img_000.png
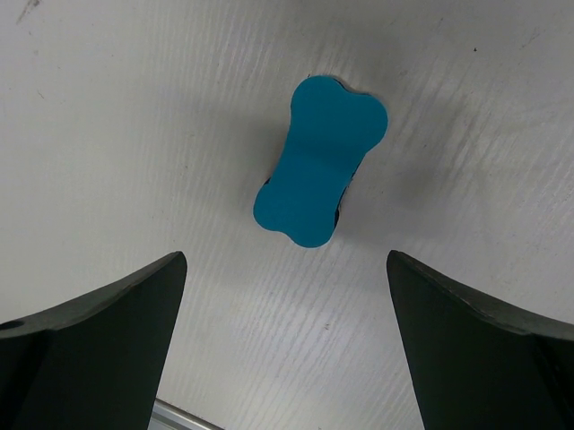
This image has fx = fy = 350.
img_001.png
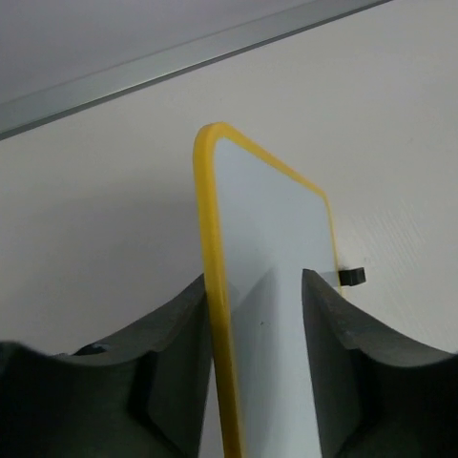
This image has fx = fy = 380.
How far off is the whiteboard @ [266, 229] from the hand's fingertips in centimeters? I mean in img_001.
2 centimetres.

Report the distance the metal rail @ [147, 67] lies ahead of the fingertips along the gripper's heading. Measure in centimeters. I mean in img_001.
24 centimetres.

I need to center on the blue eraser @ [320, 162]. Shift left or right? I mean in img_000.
Right.

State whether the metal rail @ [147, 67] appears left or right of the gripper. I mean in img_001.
Left.

